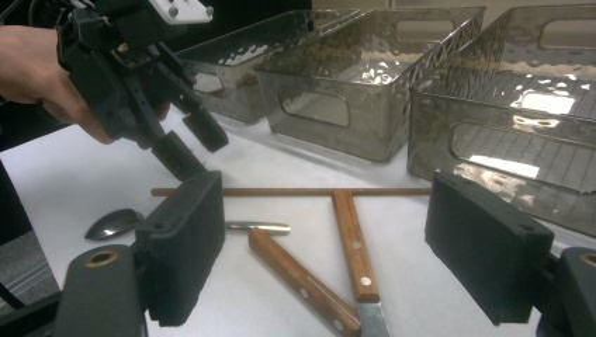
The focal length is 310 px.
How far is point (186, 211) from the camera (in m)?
0.073
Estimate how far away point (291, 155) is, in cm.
31.6
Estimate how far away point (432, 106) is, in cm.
21.0
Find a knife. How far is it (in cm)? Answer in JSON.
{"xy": [338, 312], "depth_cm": 16.1}
